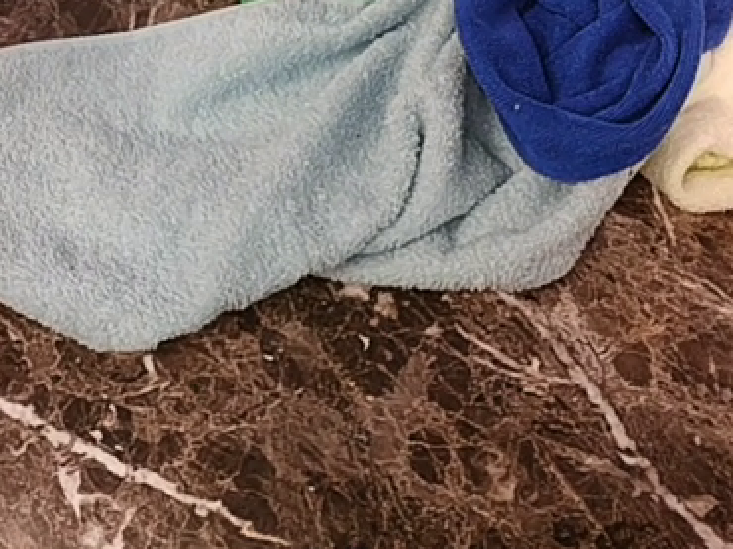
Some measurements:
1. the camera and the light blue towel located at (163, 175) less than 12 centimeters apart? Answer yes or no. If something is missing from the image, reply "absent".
No
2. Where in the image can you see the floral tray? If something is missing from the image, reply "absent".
absent
